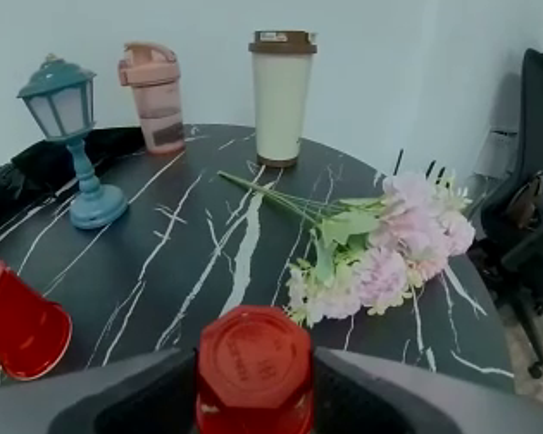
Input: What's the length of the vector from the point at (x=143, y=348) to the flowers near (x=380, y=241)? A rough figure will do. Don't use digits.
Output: Twenty centimetres
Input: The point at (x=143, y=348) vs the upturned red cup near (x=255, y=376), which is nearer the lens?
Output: The upturned red cup near (x=255, y=376)
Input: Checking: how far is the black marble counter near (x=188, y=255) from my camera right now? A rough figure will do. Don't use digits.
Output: Twenty-five centimetres
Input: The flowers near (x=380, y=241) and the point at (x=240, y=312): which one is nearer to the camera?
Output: The point at (x=240, y=312)
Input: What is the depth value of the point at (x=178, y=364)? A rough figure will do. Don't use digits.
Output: Nine centimetres
